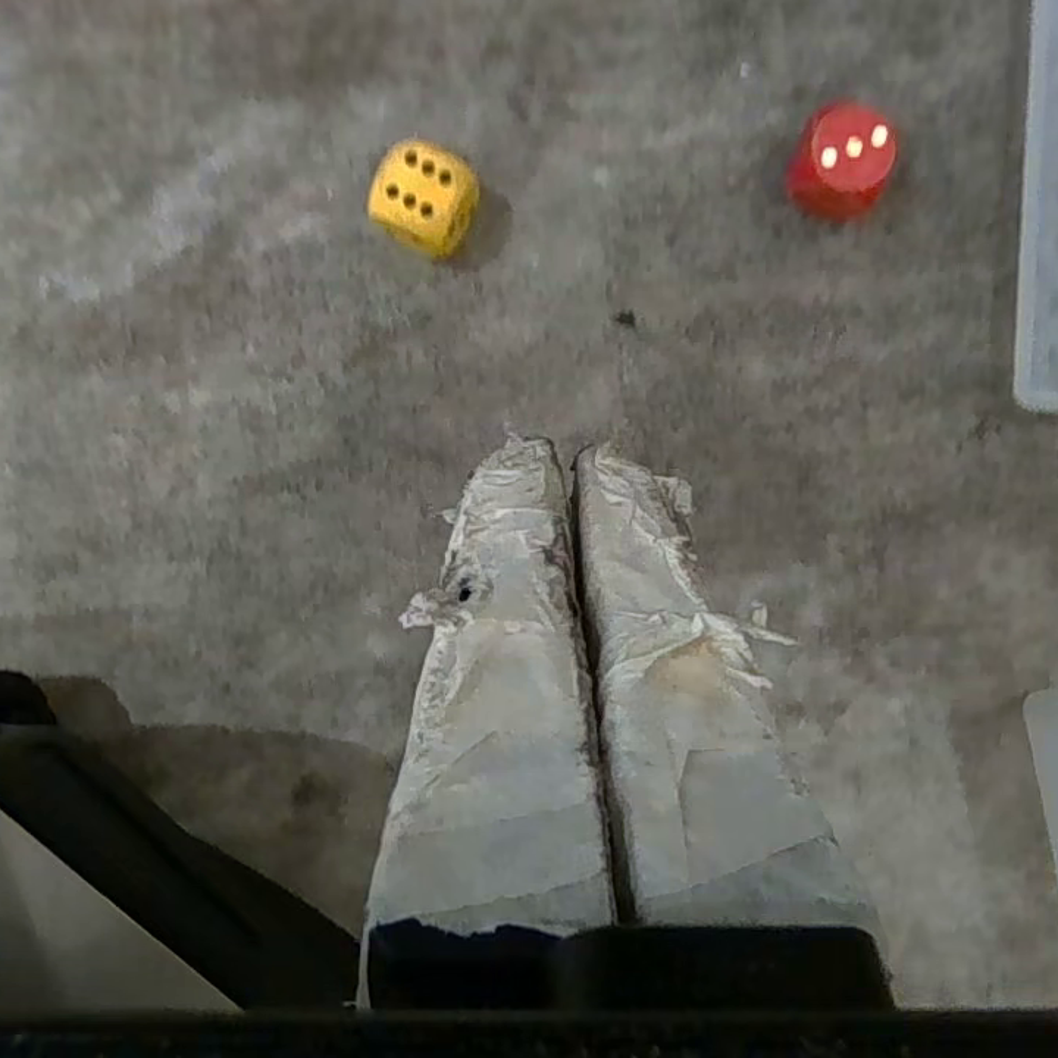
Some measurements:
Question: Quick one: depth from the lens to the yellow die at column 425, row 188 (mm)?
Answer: 528

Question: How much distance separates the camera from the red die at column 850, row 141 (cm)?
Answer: 51.2

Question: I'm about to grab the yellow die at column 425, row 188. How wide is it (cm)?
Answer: 5.9

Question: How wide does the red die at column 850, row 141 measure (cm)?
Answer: 5.2

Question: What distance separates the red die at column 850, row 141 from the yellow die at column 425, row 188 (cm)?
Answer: 23.5

